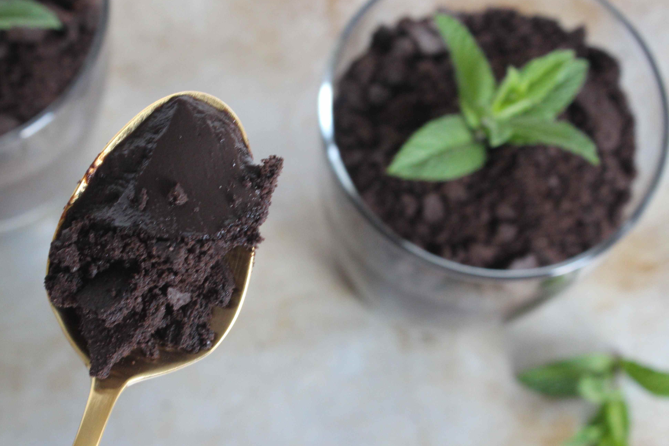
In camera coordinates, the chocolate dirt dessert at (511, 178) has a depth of 23 centimeters.
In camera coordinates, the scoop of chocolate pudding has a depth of 17 centimeters.
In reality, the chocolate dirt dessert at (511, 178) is 7 centimeters wide.
